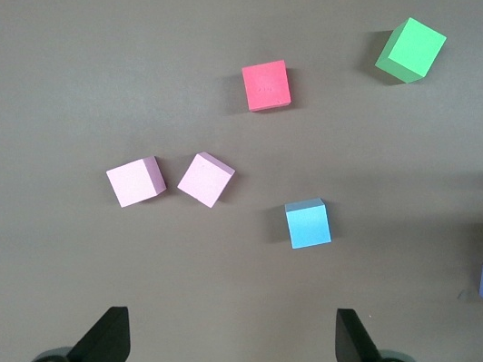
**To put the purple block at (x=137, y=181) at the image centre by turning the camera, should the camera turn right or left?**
left

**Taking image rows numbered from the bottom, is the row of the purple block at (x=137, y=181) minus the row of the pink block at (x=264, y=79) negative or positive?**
negative

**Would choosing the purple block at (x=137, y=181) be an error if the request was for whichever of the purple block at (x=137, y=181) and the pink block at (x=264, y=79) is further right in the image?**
yes

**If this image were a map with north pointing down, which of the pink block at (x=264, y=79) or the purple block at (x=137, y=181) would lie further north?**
the purple block

